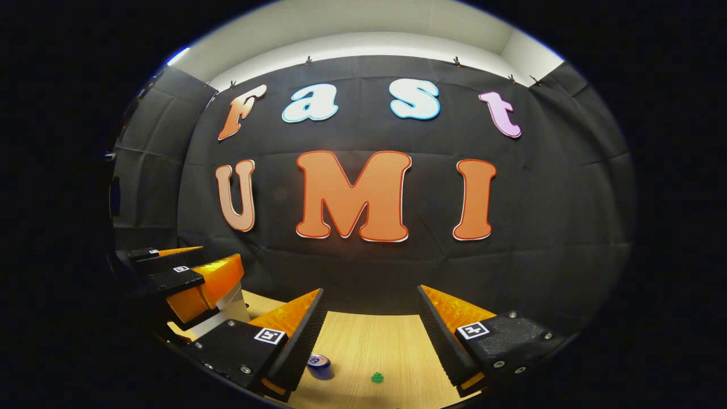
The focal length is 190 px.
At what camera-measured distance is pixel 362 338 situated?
440 mm

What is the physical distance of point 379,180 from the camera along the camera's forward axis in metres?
0.521

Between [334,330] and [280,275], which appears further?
[280,275]

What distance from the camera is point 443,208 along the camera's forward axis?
518 mm

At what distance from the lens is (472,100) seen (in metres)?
0.489

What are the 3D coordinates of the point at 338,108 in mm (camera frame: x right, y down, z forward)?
(-92, -398, 539)

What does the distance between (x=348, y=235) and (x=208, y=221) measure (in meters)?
0.667

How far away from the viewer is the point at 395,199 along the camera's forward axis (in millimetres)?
521

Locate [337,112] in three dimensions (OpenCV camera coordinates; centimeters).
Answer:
(-9.5, -37.5, 53.9)

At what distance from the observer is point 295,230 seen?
0.562 metres

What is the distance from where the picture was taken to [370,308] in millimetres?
581

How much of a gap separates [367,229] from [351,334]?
0.410m

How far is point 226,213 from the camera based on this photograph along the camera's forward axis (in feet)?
1.928

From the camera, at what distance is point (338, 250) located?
1.814 ft

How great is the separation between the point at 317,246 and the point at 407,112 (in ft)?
1.911

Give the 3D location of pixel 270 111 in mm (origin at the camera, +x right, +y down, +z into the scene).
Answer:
(-384, -454, 568)

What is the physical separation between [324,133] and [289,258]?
49.9 cm

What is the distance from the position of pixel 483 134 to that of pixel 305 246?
0.758 m

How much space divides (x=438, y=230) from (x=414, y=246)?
0.313 ft
